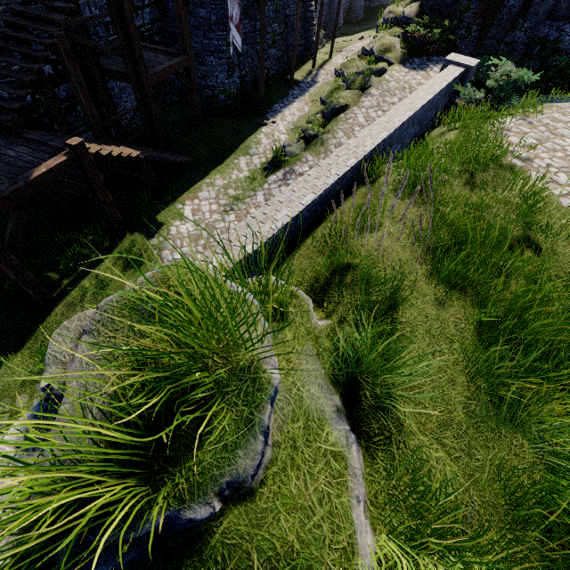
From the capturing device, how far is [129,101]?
14.3 meters

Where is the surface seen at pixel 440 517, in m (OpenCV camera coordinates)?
(1.15, 1.71, 2.10)

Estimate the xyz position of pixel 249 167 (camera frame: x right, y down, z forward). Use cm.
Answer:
(-157, -522, 1271)

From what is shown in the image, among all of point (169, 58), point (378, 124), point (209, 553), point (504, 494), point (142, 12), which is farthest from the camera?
point (142, 12)

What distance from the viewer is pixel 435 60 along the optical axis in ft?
51.2

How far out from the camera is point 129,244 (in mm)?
9469

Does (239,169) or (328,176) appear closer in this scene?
(328,176)

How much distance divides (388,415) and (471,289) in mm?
2157

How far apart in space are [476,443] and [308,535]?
70.2 inches

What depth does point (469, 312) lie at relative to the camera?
3.38 m

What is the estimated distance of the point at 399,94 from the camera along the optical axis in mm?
13805

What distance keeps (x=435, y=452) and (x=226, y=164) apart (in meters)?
13.1

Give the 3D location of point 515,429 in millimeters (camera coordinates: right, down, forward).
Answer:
(2035, 1279, 2520)

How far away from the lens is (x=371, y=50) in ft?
54.0

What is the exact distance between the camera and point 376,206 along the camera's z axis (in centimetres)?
431

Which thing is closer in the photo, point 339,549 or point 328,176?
point 339,549

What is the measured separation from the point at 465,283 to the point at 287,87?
19.8 m

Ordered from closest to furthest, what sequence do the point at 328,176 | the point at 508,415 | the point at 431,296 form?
the point at 508,415
the point at 431,296
the point at 328,176

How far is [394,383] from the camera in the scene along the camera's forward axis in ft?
9.10

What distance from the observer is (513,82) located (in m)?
7.91

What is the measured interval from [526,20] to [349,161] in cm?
1647

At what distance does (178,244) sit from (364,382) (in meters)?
8.51

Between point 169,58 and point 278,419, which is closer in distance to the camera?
point 278,419
